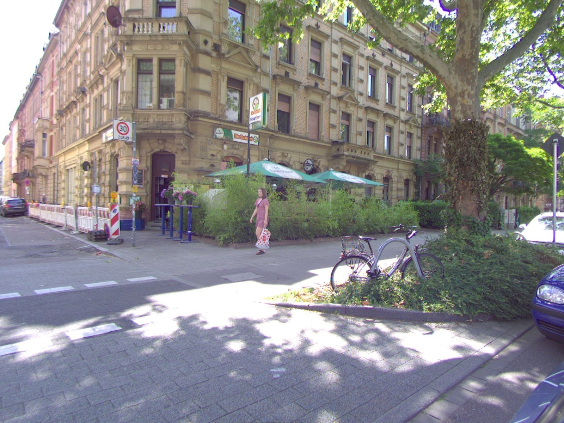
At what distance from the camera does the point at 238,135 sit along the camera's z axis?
56.5ft

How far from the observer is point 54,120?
31864 mm

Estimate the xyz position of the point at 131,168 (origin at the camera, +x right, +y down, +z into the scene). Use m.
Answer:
(-6.95, -1.92, 15.94)

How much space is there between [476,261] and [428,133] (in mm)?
27588

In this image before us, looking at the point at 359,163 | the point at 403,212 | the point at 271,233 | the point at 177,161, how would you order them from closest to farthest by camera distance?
the point at 271,233, the point at 177,161, the point at 403,212, the point at 359,163

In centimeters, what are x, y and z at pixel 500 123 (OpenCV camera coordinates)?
(2625, -1022, 4274)

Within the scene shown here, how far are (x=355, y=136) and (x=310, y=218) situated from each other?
13.2 m

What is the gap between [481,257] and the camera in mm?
6024

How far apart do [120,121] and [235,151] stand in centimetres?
763

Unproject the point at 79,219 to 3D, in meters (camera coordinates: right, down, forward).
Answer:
(-8.42, 0.32, 14.32)

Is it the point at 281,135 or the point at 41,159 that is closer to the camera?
the point at 281,135

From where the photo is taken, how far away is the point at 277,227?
11.5m

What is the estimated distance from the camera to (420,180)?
30053 millimetres

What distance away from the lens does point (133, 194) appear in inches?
632

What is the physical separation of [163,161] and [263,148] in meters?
5.16

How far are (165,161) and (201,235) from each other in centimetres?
599

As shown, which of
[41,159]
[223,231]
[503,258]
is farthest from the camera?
[41,159]

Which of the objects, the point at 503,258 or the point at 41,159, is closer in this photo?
the point at 503,258

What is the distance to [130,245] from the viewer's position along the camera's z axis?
10.8 metres

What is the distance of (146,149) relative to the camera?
52.4ft

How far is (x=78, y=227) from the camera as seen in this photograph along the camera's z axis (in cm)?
1443

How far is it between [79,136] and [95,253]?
1771cm
